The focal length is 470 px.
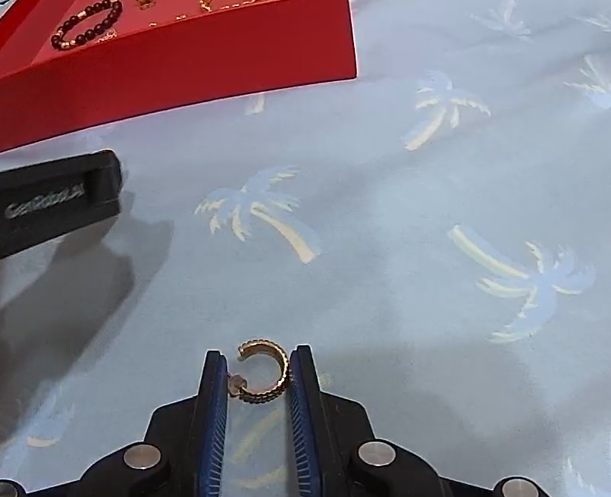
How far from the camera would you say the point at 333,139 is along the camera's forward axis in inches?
7.50

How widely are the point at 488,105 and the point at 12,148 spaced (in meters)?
0.260

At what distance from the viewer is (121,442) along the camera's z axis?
4.74 inches

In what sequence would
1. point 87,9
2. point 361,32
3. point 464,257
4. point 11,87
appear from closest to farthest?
point 464,257 → point 11,87 → point 361,32 → point 87,9

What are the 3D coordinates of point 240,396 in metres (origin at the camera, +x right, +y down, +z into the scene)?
(-0.017, 0.041, 0.124)

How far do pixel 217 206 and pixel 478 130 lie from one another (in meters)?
0.110

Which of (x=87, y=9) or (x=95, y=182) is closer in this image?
(x=95, y=182)

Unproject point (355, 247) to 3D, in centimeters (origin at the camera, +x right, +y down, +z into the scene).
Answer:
(1.6, 0.0, 15.4)

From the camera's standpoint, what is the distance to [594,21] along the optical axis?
9.33 inches

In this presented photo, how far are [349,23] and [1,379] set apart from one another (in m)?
0.204

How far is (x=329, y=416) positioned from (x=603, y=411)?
7.9 centimetres

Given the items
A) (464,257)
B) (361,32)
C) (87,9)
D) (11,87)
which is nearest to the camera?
(464,257)

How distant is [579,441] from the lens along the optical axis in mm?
102

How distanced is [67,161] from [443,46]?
0.198 m

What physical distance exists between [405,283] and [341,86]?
114 millimetres

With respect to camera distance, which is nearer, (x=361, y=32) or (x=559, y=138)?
(x=559, y=138)

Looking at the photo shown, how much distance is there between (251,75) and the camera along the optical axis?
21.4cm

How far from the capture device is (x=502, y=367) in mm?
120

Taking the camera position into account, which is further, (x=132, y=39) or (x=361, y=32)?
(x=361, y=32)

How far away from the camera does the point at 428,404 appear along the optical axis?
0.117 metres

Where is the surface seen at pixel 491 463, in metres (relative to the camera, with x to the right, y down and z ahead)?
(0.048, 0.054, 0.104)

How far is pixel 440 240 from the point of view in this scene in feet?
0.492

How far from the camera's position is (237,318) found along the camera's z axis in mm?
143
